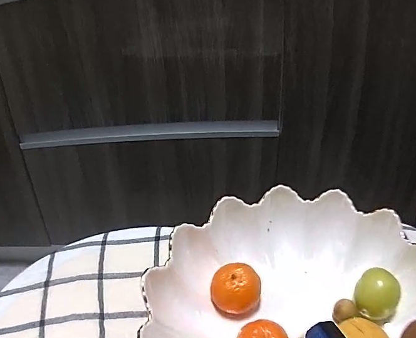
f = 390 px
Q1. Please compare the point at (354, 265) and the green fruit at (376, 291) and say which is nearer to the camera. Format: JSON
A1. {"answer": "green fruit at (376, 291)"}

Q2. How far is the white scalloped bowl at (286, 229) away from the green fruit at (376, 291)? Report lengths in inches. Format: JSON
A2. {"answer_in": 4.8}

Q3. Is the point at (324, 16) less than 70 inches away from where the picture was taken? Format: JSON
A3. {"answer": true}

Q4. How far away from the viewer does the white scalloped bowl at (286, 229) sit? Report lengths in inches. Format: JSON
A4. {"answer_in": 15.9}

Q5. I need to know: is the point at (106, 83) over 10 inches from the camera? Format: JSON
A5. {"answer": true}

Q6. Could you work out the distance between the point at (75, 312) and the point at (117, 61)? Report lengths in inches. Format: JSON
A6. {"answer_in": 20.8}

